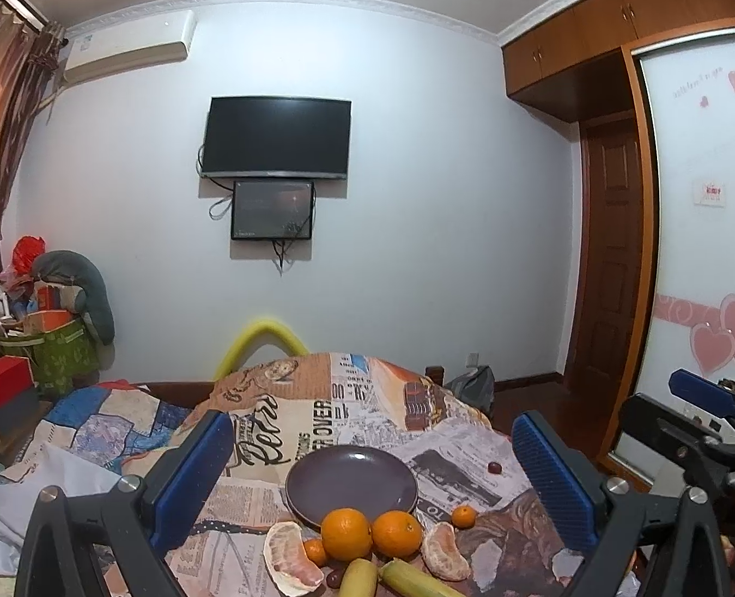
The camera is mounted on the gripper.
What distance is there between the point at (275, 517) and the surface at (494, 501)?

1 foot

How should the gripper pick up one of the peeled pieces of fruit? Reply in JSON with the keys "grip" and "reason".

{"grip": "gentle", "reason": "the exposed flesh is soft and can be crushed"}

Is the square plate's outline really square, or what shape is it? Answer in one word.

Round

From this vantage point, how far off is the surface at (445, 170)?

6 feet

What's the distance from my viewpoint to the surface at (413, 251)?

6 feet

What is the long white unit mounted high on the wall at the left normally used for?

Cooling or heating the room

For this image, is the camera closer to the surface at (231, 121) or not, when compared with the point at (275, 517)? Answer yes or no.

no

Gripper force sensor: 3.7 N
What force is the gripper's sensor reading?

3.7 N

